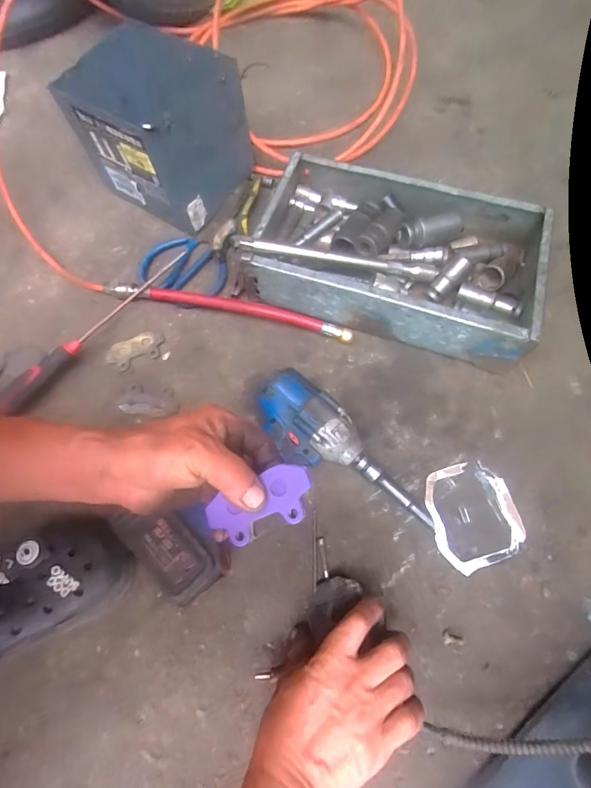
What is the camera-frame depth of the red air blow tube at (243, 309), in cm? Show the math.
Opposite edges: (106, 287), (352, 336)
Real span across the line of sight ~ 32.2 cm
Apparent span = sqrt((352 - 106)**2 + (336 - 287)**2) = 251 px
Focal length ~ 410 px
Depth = focal length * real span / apparent span = 410 * 32.2 / 251 = 52.6 cm
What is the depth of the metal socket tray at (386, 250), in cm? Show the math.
Opposite edges: (239, 238), (543, 306)
Real span across the line of sight ~ 38.9 cm
Apparent span = sqrt((543 - 239)**2 + (306 - 238)**2) = 312 px
Depth = focal length * real span / apparent span = 410 * 38.9 / 312 = 51.1 cm
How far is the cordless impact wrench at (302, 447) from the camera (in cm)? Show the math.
Opposite edges: (162, 591), (357, 433)
Real span across the line of sight ~ 25.1 cm
Apparent span = sqrt((357 - 162)**2 + (591 - 433)**2) = 251 px
Depth = focal length * real span / apparent span = 410 * 25.1 / 251 = 41.0 cm
